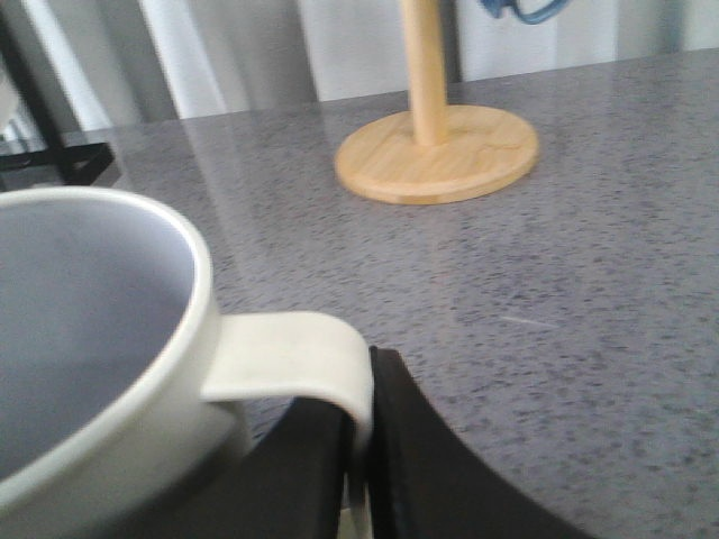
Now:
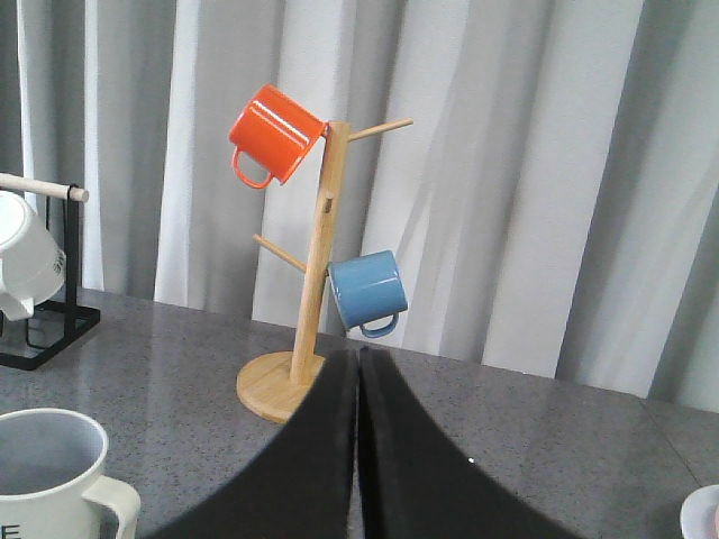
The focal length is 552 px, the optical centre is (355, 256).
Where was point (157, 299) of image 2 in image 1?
[185, 115]
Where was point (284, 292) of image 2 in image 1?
[356, 41]
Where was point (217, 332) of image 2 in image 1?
[281, 127]
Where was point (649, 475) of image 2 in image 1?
out of view
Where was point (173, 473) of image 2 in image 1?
hidden
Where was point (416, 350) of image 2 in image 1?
[579, 64]
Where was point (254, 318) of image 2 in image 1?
[324, 98]
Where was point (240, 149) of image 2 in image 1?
out of view
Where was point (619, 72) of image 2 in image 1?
out of view
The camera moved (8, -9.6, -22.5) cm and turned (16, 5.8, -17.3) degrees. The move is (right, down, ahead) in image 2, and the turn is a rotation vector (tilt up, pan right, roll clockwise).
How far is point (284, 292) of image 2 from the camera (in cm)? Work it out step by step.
Match in image 1: (356, 41)
Lens distortion: small
Corrected for the turn = (356, 41) rotated by (-16, -5.8, 17.3) degrees = (340, 204)
Parallax in y = 204 - 292 = -88 px
Pixels from centre = 204 - 256 = -52 px
Depth = (focal length · move down - pixels from centre · move ahead) / parallax = (552 · (-9.6) - (-52) · (-22.5)) / (-88) = (-5299.2 - 1170) / (-88) = -6469.2 / (-88) = 73.5 cm
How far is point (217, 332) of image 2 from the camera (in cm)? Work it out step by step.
Match in image 1: (281, 127)
Lens distortion: small
Corrected for the turn = (281, 127) rotated by (-16, -5.8, 17.3) degrees = (245, 256)
Parallax in y = 256 - 332 = -76 px
Pixels from centre = 256 - 256 = 0 px
Depth = (focal length · move down - pixels from centre · move ahead) / parallax = (552 · (-9.6) - 0 · (-22.5)) / (-76) = (-5299.2 - 0) / (-76) = -5299.2 / (-76) = 69.7 cm
